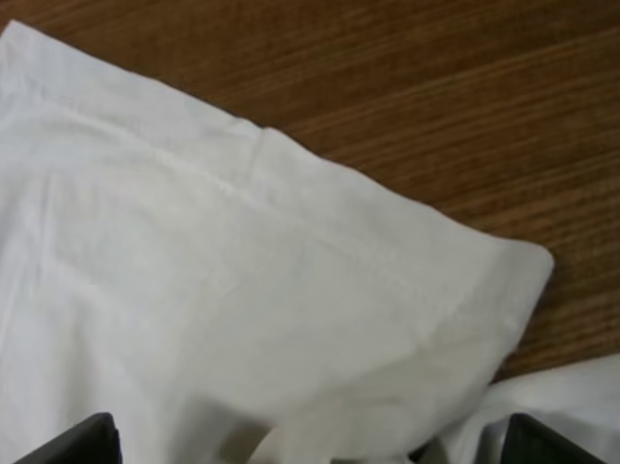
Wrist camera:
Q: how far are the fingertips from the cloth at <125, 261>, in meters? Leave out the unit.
0.073
